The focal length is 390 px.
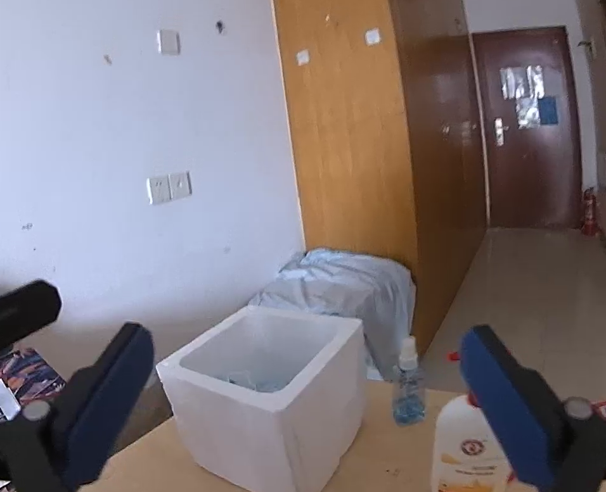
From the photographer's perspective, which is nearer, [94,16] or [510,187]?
[94,16]

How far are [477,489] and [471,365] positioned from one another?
12.30 inches

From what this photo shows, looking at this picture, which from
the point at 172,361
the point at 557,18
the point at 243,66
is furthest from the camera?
the point at 557,18

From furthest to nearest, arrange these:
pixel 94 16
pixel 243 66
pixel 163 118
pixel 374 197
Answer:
1. pixel 374 197
2. pixel 243 66
3. pixel 163 118
4. pixel 94 16

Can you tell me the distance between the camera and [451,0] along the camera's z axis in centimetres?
256.3

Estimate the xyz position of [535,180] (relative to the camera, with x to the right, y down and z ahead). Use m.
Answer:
(2.331, -0.617, 3.356)

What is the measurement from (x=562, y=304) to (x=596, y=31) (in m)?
2.206

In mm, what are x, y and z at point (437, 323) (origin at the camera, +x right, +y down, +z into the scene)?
(753, 446, 2066)

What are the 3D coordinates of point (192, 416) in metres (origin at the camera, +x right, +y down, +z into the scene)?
(-0.121, 0.189, 0.386)

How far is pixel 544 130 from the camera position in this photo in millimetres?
3151

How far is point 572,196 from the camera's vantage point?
3.175 metres

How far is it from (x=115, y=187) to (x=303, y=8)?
3.941ft

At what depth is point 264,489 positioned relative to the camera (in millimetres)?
369

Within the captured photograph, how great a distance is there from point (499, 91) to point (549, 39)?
0.793 m

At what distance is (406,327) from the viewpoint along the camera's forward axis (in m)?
1.621

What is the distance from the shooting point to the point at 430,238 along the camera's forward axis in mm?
1832

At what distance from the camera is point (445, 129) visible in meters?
2.101

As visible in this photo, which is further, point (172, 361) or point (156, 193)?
point (156, 193)

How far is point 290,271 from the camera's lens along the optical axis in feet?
5.918

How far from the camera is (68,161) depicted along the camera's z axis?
3.137 feet

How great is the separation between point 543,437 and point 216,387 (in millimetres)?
330

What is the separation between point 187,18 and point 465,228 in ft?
7.450

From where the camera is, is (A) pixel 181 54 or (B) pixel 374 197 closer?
(A) pixel 181 54
